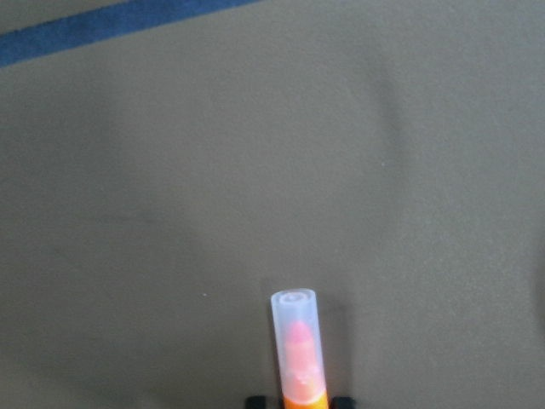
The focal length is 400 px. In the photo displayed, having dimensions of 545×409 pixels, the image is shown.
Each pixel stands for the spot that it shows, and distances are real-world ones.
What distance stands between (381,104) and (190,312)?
10.1cm

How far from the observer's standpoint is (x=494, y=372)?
150mm

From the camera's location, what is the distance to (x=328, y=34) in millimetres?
133

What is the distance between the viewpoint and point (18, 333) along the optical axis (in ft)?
0.486

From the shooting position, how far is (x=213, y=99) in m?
0.136

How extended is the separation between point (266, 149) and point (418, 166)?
0.175 feet

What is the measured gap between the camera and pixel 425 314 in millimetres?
147

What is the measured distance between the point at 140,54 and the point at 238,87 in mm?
35

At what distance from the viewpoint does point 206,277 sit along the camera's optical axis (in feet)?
0.475

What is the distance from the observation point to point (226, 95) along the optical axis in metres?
0.136

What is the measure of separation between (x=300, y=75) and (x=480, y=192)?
76mm

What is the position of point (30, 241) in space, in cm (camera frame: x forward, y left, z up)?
(14.3, 8.8, -1.3)

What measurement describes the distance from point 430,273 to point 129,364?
117mm

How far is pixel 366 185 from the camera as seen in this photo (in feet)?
0.459

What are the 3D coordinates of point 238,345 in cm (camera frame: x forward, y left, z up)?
(14.9, 1.3, -5.2)

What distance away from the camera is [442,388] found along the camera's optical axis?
151 millimetres

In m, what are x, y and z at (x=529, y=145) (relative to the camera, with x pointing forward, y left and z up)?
(0.138, -0.089, 0.021)

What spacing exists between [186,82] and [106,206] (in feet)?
0.171
